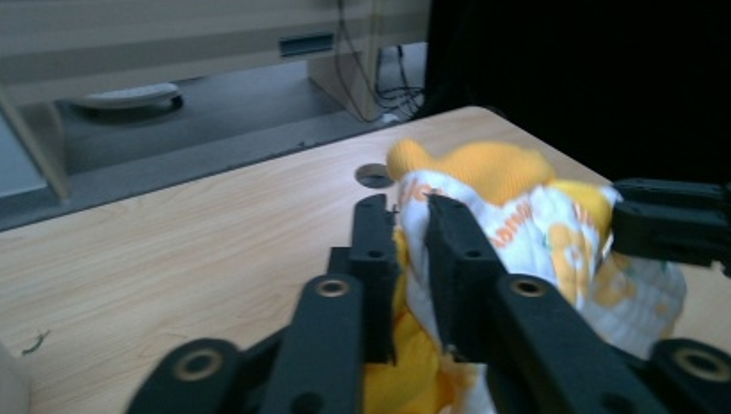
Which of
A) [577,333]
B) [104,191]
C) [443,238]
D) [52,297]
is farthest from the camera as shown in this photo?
[104,191]

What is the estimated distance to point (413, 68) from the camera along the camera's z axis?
2060 millimetres

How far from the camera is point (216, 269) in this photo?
333mm

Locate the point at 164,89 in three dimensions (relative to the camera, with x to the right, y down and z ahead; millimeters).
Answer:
(-844, -494, 1619)

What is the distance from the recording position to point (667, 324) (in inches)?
7.11

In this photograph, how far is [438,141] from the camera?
1.689 feet

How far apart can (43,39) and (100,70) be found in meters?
0.14

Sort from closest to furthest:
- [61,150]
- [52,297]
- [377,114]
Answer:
[52,297] < [61,150] < [377,114]

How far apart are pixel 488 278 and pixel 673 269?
0.520 feet

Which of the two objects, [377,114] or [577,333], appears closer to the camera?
[577,333]

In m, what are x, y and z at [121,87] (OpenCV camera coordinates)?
(-0.736, -0.360, 1.162)

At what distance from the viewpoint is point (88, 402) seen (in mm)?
247

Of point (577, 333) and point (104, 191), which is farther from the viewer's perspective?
point (104, 191)

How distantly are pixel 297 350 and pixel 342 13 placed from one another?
1519 mm

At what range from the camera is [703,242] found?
0.14 meters

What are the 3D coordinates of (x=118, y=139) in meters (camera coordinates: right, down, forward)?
(-0.957, -0.262, 1.491)

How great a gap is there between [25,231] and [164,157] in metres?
1.16

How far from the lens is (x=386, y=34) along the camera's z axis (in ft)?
4.90

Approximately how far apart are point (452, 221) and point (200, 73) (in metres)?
1.37

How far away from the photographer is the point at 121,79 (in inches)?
45.16

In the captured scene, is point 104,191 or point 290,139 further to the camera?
point 290,139

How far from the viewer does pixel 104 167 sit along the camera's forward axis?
1356 millimetres

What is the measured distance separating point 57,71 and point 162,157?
0.42 meters
